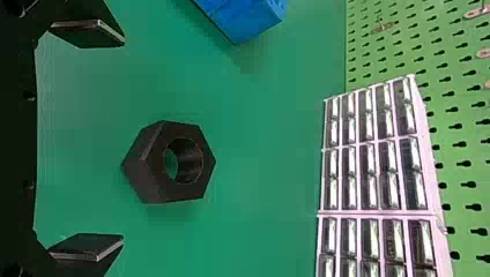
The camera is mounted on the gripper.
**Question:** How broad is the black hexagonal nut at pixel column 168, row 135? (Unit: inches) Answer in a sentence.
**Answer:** From the image, the width of the black hexagonal nut at pixel column 168, row 135 is estimated at 3.9 inches.

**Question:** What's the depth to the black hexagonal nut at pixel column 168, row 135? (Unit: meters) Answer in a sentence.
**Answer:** The distance between the lens and the black hexagonal nut at pixel column 168, row 135 is 0.265 meters.

